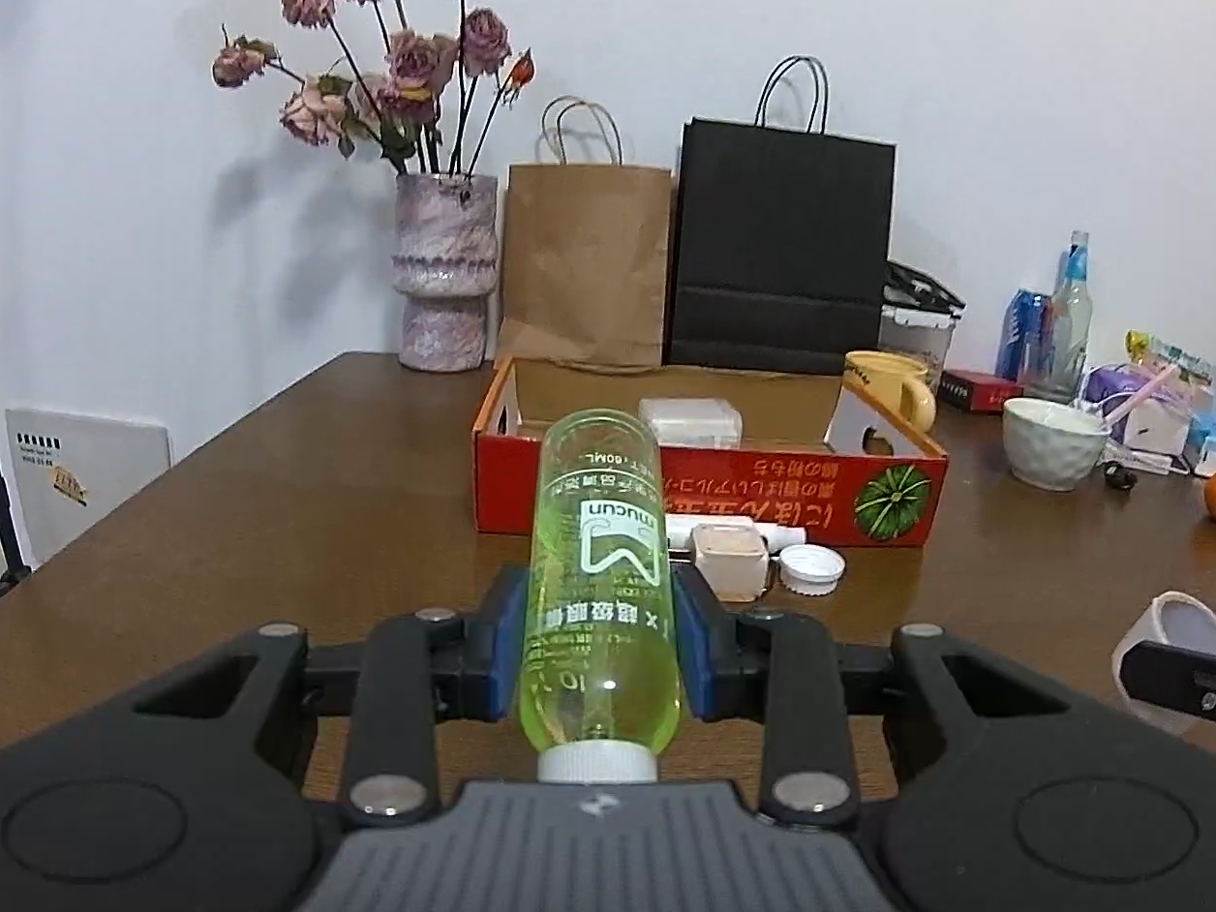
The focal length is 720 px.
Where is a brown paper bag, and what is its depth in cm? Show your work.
Pixel: (587, 229)
Opposite edges: (505, 227), (667, 237)
Apparent size = √((667 - 505)² + (237 - 227)²) = 162 px
True size ≈ 20.6 cm
Depth = focal length × true size / apparent size = 720 × 20.6 / 162 = 91.6 cm
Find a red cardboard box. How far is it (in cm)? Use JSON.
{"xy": [802, 470], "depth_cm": 46.4}
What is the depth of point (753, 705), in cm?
10.3
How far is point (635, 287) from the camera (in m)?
0.865
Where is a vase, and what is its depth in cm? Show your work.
Pixel: (447, 221)
Opposite edges: (393, 272), (497, 272)
Apparent size = 497 - 393 = 104 px
True size ≈ 12.6 cm
Depth = focal length × true size / apparent size = 720 × 12.6 / 104 = 87.2 cm
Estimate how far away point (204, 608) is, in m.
0.353
